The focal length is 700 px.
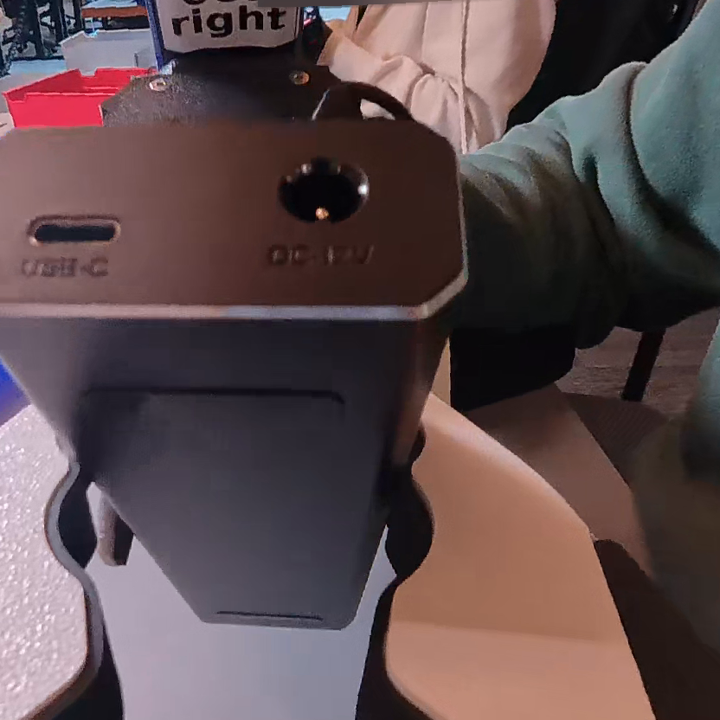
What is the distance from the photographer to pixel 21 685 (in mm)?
62

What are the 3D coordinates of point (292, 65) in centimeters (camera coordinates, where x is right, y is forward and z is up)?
(-2.3, 21.8, 8.5)

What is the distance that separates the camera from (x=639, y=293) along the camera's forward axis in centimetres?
40.8

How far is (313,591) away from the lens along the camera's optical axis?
139 millimetres

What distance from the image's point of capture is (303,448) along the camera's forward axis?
0.291 feet

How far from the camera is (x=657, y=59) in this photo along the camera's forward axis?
15.16 inches

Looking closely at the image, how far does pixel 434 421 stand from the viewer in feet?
0.392

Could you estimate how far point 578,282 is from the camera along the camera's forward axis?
0.394 metres

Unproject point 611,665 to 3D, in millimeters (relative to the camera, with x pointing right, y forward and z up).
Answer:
(26, 77, -33)

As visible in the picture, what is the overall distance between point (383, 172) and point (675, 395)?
58.95 inches

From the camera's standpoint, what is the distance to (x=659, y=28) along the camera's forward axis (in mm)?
1387

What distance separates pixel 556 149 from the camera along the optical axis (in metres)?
0.405

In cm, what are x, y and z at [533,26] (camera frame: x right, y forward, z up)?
(20.2, 100.5, 41.2)
